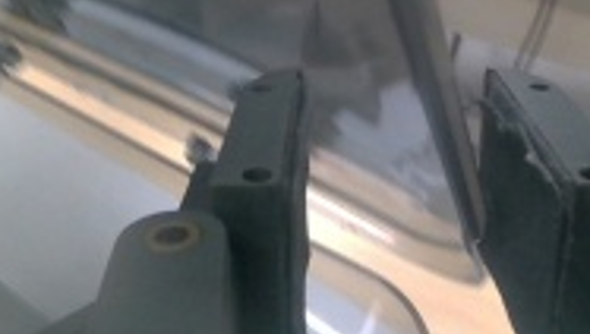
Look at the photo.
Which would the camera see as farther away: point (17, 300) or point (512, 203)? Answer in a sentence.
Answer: Point (17, 300) sits farther back.
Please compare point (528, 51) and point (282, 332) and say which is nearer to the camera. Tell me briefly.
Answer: point (282, 332)
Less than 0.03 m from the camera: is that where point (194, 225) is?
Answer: no
